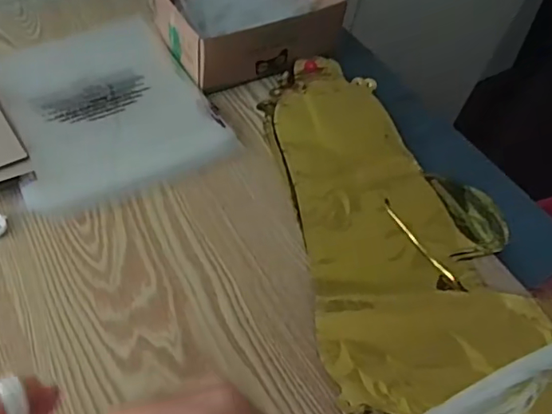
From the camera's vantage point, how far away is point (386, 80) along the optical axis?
2.357ft

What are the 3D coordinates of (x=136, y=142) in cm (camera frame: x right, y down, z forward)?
(-14.2, -6.5, 52.9)

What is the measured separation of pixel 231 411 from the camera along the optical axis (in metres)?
0.180

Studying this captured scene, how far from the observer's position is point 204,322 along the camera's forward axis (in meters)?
0.425

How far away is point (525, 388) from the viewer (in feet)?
1.394

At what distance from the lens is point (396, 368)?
0.437 metres

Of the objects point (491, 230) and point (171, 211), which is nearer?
point (171, 211)

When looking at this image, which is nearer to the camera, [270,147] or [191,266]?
[191,266]

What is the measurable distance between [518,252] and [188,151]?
361 millimetres

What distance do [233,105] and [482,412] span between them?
371mm

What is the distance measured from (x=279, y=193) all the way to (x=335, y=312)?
13.1cm

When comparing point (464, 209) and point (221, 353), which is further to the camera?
point (464, 209)

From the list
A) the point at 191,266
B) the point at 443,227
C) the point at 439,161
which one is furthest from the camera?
the point at 439,161

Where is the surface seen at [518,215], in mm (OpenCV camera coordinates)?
(250, 11, 604)

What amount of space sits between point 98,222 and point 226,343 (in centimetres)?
16.2

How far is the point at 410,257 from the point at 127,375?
0.266 m

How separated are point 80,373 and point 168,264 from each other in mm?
117

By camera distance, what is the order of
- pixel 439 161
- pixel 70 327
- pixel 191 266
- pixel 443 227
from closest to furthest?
pixel 70 327
pixel 191 266
pixel 443 227
pixel 439 161

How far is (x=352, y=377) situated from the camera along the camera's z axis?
1.345 feet

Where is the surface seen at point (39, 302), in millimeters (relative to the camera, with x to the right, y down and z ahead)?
(-193, 78, 411)

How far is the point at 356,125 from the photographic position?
0.575m

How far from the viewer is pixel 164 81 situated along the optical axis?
1.930 feet

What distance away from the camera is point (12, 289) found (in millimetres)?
413
